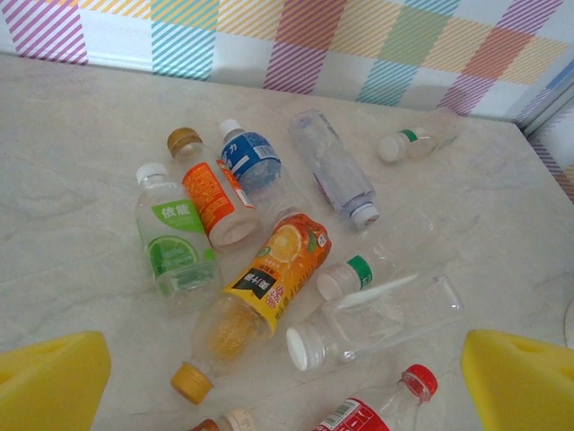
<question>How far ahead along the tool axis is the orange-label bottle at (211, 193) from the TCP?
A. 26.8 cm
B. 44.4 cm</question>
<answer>A.</answer>
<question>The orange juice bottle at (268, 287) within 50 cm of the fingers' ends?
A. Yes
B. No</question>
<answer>A.</answer>
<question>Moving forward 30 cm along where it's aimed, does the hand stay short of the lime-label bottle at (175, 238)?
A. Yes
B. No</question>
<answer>B.</answer>
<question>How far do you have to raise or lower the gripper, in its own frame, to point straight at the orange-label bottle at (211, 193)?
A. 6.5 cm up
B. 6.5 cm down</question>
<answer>B.</answer>
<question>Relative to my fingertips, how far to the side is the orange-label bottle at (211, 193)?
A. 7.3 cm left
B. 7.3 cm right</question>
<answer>A.</answer>
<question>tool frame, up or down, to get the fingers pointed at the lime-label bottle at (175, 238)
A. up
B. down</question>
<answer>B.</answer>
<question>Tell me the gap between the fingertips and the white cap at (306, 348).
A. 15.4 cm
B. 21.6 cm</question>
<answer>B.</answer>
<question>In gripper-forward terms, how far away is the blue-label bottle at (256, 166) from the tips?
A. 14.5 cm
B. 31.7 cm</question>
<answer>B.</answer>
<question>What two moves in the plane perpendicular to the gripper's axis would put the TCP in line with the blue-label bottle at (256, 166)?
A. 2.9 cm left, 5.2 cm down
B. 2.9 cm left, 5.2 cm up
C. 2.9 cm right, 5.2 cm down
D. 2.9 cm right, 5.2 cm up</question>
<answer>A.</answer>
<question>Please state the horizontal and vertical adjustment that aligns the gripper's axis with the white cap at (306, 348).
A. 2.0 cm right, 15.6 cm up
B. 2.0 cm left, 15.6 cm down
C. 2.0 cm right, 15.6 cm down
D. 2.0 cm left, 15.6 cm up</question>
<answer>C.</answer>
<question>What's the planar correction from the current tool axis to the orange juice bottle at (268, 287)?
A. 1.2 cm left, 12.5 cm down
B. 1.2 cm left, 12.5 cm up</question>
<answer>A.</answer>
